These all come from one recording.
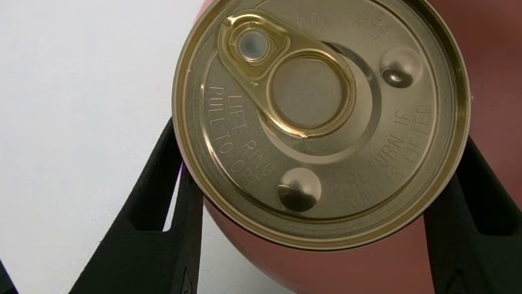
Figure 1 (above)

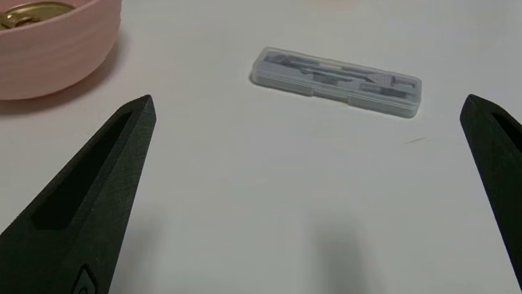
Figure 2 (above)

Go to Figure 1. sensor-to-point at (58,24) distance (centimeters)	23.6
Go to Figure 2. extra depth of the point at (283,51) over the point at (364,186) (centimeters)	8.5
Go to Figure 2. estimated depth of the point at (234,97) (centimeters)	30.3
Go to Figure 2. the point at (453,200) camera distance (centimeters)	23.7
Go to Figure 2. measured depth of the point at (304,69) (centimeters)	31.1
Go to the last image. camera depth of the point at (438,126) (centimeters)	28.3
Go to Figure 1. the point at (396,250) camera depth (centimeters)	15.5
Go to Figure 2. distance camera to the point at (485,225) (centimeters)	22.5
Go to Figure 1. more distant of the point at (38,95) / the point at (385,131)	point at (38,95)
